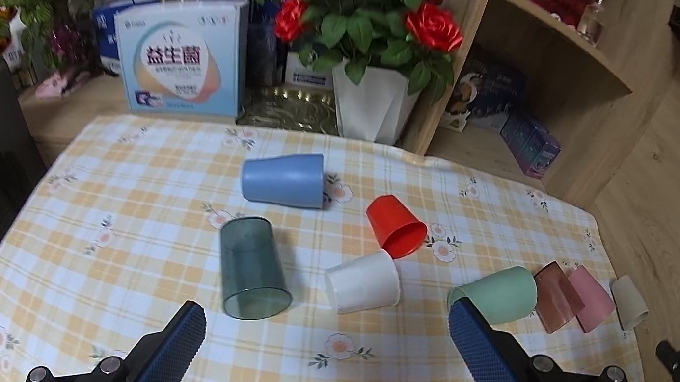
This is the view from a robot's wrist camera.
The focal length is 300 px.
To swap the red cup @ x=402, y=239 and the blue cup @ x=293, y=182, which way should someone at the camera slide the blue cup @ x=293, y=182, left or right?
right

An arm moving in from the image's right side grabs the first object it reaches horizontally. Which is it, the blue cup @ x=293, y=182 or the red cup @ x=402, y=239?
the red cup

